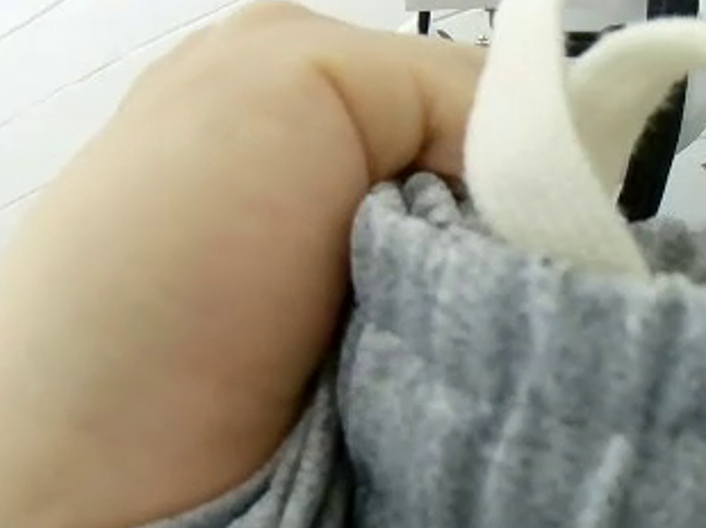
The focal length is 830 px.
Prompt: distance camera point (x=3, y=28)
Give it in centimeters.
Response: 181.5

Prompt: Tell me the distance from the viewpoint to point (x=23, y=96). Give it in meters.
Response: 1.860

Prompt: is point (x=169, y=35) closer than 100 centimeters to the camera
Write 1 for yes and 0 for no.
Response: 0

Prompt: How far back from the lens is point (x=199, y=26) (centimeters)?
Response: 173.8

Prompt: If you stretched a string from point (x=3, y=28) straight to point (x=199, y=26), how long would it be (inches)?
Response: 20.1

